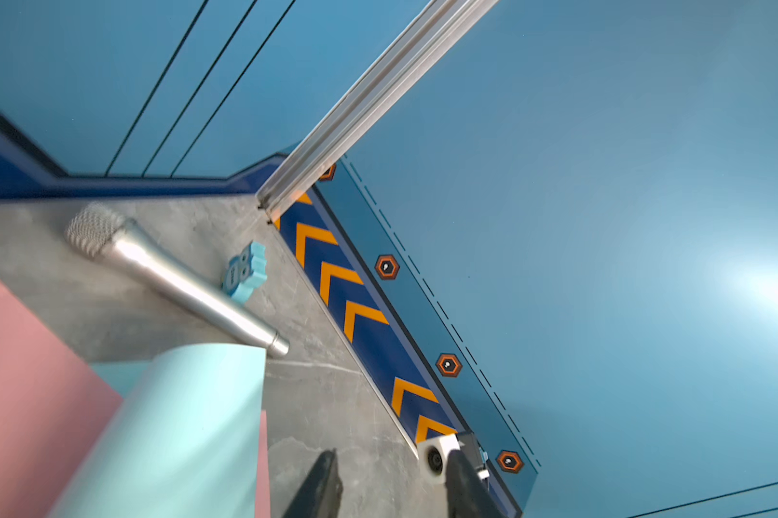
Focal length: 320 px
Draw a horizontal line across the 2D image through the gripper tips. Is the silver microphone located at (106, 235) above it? yes
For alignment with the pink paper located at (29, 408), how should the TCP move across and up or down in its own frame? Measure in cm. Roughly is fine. left 26 centimetres; down 9 centimetres
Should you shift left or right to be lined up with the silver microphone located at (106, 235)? left
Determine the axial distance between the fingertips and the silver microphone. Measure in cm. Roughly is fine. 21 centimetres
